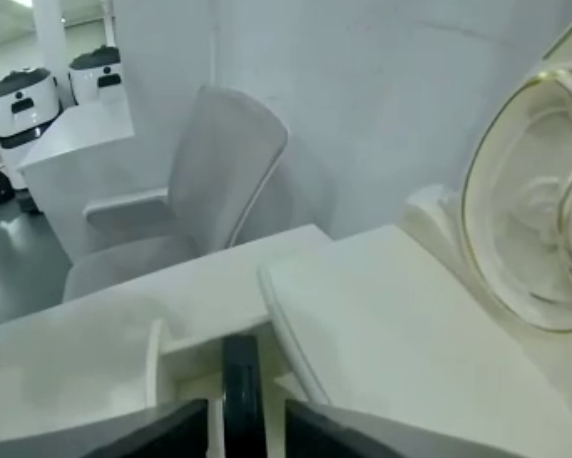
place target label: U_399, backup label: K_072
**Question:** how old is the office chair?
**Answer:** can't tell from a photo

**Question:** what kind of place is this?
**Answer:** It looks like an indoor workspace with white furniture, pale walls and a grey floor.

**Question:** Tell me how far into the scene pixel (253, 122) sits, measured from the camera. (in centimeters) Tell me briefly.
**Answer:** Approximately 39.2 cm.

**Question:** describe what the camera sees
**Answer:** A gripper's dark fingers point at an open compartment in white furniture, with a grey chair against a pale wall, a round fan-like object on the right and white machines with dark tops in the back left.

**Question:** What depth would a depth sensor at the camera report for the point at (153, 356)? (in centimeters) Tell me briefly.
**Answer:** Estimated at 11.1 cm.

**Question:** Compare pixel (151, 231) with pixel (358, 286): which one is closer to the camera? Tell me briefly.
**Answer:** Pretty sure it's pixel (358, 286).

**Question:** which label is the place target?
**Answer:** The place target label is U_399.

